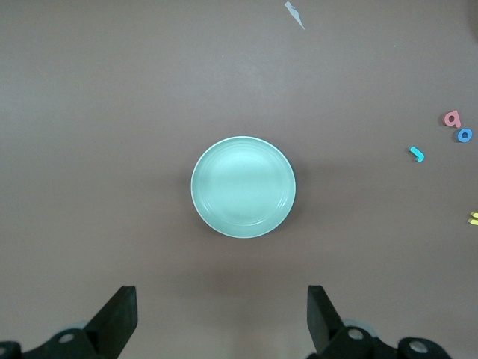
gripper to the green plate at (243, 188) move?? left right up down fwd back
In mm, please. 13 mm to the right; 17 mm up; 403 mm forward.
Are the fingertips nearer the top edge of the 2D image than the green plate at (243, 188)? No.
